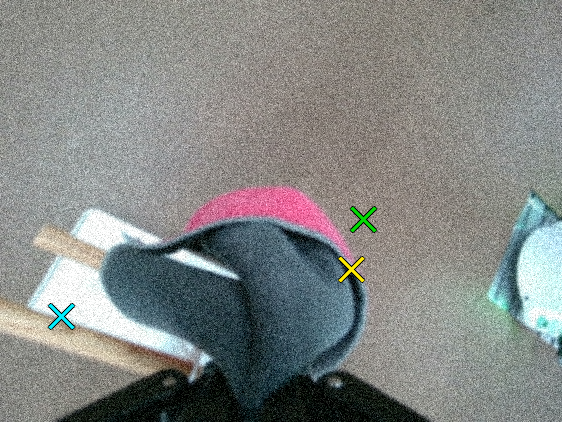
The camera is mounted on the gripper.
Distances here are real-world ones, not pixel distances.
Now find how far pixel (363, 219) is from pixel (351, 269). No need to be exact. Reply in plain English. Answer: The distance is about 289 millimeters.
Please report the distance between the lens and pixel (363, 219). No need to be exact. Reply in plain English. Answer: Close to 417 millimeters.
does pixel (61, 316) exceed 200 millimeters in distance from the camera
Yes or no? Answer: Yes.
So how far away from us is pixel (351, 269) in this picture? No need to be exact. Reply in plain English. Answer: 138 millimeters or so.
